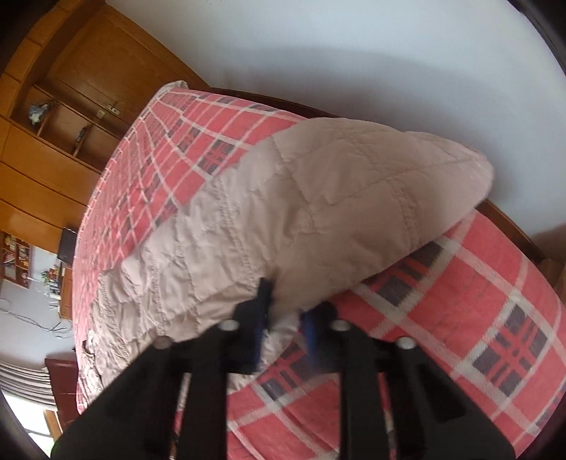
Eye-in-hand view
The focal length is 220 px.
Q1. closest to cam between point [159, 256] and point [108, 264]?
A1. Point [159, 256], it seems.

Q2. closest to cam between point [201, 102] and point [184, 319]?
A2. Point [184, 319], it seems.

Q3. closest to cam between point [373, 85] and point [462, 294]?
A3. Point [462, 294], it seems.

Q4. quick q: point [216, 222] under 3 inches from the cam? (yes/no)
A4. no

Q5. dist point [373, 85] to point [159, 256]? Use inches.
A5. Straight line: 30.4 inches.

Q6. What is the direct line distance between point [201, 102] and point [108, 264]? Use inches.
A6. It comes to 12.7 inches.

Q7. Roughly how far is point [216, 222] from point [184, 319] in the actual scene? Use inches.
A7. approx 3.2 inches

